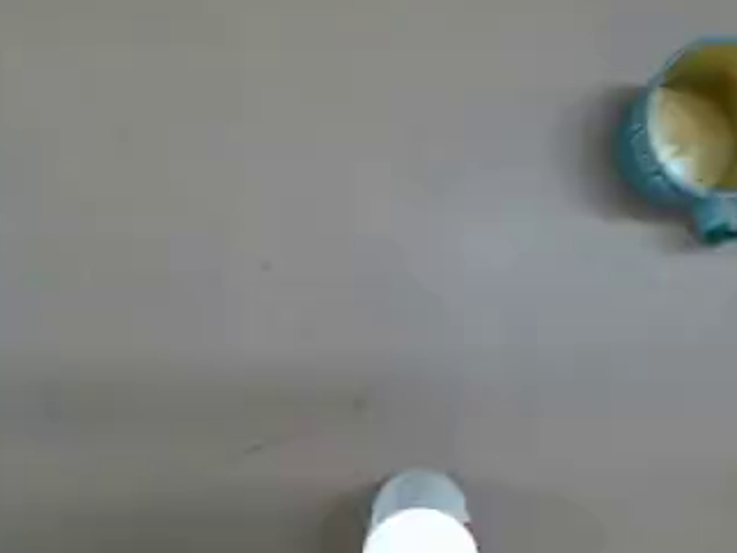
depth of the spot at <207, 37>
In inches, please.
22.2
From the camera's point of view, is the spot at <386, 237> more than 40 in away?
No
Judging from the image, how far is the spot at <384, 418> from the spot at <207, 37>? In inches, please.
9.9
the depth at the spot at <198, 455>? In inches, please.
21.8
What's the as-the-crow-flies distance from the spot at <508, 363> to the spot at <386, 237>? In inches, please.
4.2
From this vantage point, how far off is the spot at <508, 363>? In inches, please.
21.4
